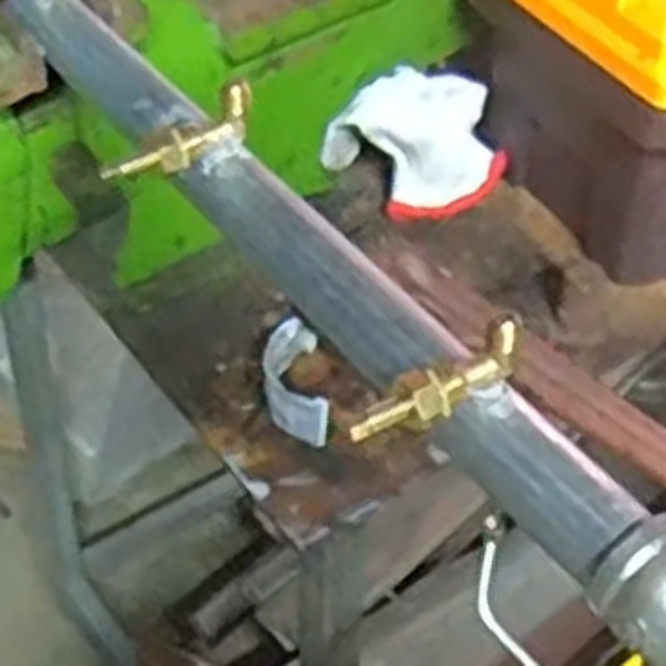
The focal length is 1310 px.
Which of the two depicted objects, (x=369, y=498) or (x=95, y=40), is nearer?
(x=95, y=40)

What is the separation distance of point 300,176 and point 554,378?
0.208 metres

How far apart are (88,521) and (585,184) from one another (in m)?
0.857

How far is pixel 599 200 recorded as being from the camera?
809mm

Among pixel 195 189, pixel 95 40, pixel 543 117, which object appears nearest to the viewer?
pixel 195 189

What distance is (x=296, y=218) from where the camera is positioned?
19.26 inches

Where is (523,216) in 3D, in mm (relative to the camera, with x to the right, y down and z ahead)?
(126, -77, 866)

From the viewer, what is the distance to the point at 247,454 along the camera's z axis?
0.716 metres

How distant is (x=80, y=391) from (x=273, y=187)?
1.001 metres

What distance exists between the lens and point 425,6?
81.5 centimetres

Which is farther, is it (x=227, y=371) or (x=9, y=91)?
(x=227, y=371)

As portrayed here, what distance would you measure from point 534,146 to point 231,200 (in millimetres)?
372

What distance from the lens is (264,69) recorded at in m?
0.748

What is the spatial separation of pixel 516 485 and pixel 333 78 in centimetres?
44.7

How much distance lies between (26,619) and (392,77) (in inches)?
34.69

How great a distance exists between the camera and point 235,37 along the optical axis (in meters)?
0.721

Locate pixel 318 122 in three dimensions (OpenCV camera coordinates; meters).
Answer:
(-0.009, -0.131, 0.815)

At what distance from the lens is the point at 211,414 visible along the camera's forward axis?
2.412ft

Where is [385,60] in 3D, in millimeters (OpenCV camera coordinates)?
(33, -171, 820)

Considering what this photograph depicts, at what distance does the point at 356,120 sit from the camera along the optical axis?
0.803 metres

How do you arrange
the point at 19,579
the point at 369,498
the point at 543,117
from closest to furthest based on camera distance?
the point at 369,498 < the point at 543,117 < the point at 19,579

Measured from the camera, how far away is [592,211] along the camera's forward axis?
81.8 centimetres
